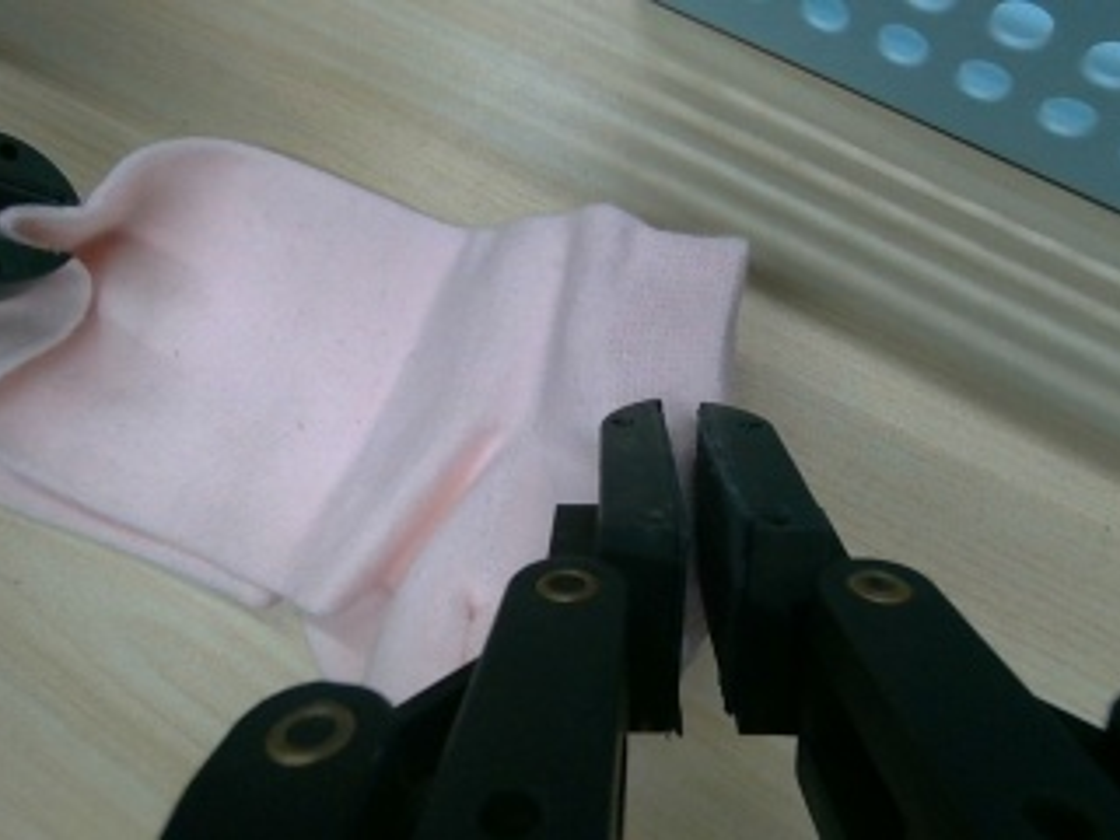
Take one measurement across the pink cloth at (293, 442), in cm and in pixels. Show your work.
Actual size ≈ 8.7 cm
Endpoints: (257, 602), (353, 186)
Size in the image = √((353 − 257)² + (602 − 186)²) = 427 px
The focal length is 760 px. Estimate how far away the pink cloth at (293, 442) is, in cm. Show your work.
Distance = focal length × actual size / size in the image = 760 × 8.7 / 427 = 15.5 cm
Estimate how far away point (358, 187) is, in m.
0.162
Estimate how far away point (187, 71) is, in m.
0.172
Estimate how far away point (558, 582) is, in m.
0.072
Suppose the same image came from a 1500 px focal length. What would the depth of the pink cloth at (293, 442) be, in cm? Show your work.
Distance = focal length × actual size / size in the image = 1500 × 8.7 / 427 = 30.6 cm
